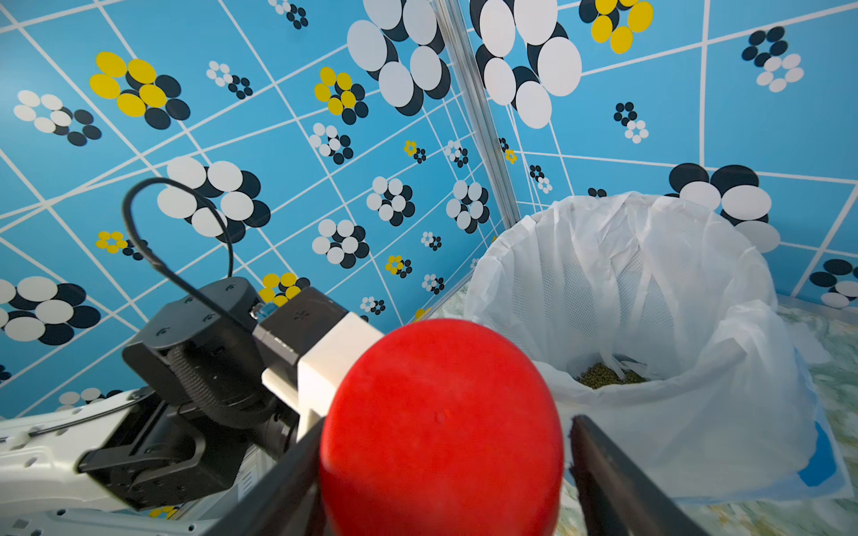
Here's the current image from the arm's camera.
**If the hand keeps moving straight where it points, how far until the fingertips are level with the bin seen at (626, 260)? A rough figure will do. Answer in a sentence.**
Counting only the direction the gripper points, the bin seen at (626, 260) is ahead of the jaw tips by 26 cm.

**Whether the bin seen at (626, 260) is to the gripper's right.**
Yes

**As viewed from the wrist camera, by how much is the red screw lid seen at (441, 432) above or below the gripper's line? A rough figure will do. Answer in a sentence.**
The vertical component of the red screw lid seen at (441, 432)'s offset from the gripper axis, in the wrist image, is 2 cm up.

